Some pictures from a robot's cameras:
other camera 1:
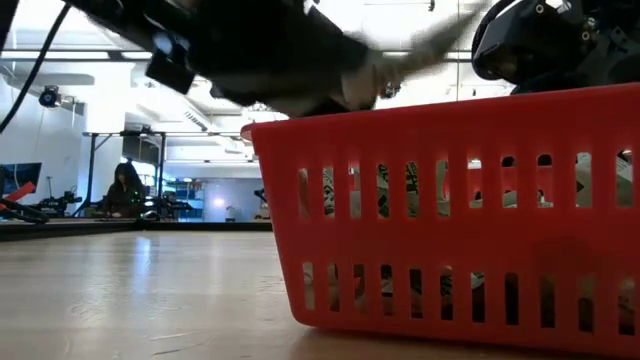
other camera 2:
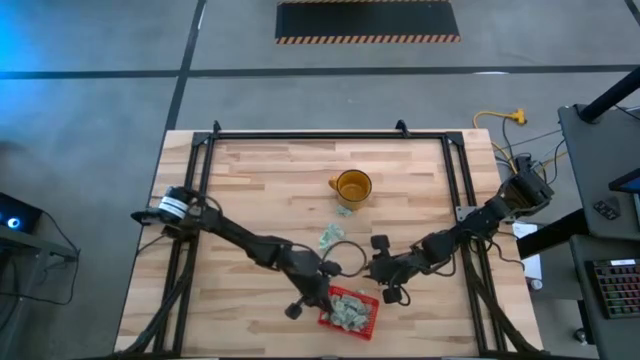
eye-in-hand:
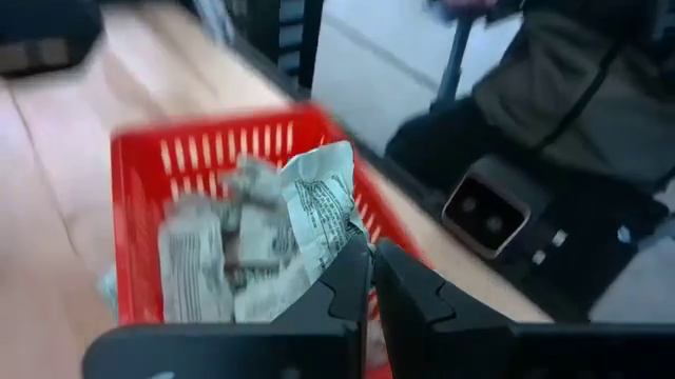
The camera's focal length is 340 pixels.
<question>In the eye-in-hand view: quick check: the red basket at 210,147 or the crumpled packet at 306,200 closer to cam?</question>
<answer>the crumpled packet</answer>
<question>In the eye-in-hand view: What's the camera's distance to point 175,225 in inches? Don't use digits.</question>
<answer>six inches</answer>
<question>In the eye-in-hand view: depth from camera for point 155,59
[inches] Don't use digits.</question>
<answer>thirteen inches</answer>
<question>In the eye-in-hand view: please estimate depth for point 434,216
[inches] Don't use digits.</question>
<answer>nine inches</answer>
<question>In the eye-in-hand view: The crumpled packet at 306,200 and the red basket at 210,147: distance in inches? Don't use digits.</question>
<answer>four inches</answer>
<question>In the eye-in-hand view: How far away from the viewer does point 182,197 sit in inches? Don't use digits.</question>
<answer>eight inches</answer>
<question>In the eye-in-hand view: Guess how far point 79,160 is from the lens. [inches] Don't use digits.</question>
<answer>nine inches</answer>
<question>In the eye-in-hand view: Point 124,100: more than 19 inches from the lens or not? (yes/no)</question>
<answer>no</answer>
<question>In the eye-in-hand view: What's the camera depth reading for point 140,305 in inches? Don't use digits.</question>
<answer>five inches</answer>
